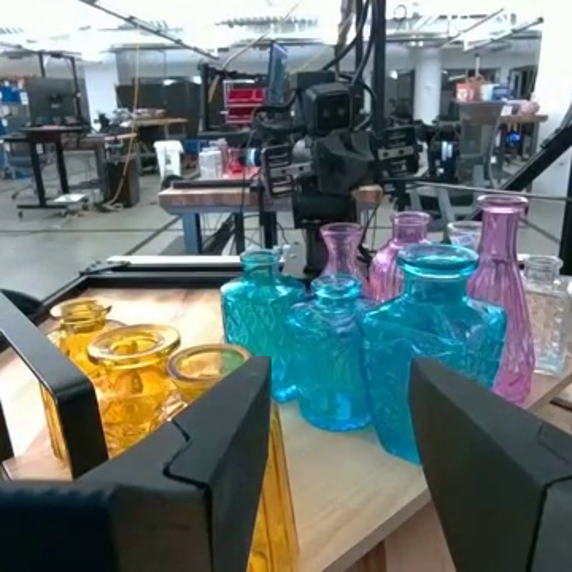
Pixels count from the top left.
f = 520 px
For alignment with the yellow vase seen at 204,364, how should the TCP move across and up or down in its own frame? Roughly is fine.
left by 5 centimetres, then down by 5 centimetres
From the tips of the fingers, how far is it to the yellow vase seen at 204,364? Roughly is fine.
12 centimetres
